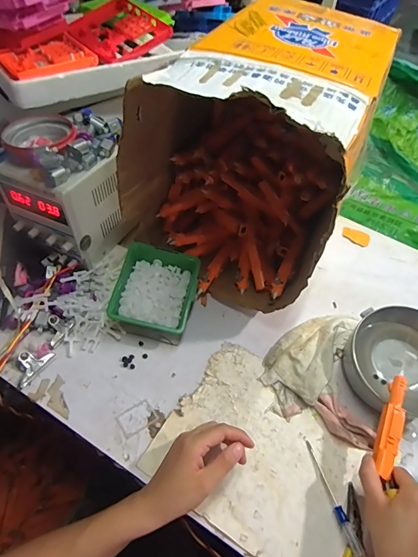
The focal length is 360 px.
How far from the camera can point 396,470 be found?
390 millimetres

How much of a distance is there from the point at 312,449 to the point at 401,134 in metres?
0.849

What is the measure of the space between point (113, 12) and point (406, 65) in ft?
2.547

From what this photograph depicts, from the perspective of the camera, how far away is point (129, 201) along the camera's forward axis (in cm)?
52.4

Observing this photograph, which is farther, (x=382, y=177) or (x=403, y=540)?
(x=382, y=177)

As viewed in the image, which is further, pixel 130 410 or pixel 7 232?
pixel 7 232

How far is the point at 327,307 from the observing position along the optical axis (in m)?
0.588

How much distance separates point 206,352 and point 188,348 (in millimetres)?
26

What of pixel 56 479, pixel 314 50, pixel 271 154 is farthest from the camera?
pixel 56 479

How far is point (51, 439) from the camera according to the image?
32.33 inches

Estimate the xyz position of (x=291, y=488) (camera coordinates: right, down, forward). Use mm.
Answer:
(97, 248, 421)

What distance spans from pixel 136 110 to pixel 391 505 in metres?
0.499

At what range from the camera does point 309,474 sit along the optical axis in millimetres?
432

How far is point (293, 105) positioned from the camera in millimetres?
334

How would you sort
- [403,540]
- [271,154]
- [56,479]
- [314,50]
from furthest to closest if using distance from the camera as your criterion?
1. [56,479]
2. [271,154]
3. [314,50]
4. [403,540]

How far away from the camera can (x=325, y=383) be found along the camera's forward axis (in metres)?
0.481

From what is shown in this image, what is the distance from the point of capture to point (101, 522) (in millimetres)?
361

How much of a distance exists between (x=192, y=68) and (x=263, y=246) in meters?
0.276

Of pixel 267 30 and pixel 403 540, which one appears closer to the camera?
pixel 403 540

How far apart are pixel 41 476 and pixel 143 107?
2.578 ft

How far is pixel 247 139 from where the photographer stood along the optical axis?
0.600 meters

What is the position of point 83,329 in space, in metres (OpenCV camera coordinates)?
(-0.177, 0.072, 0.505)

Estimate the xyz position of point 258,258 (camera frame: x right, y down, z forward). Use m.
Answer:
(0.078, -0.032, 0.562)
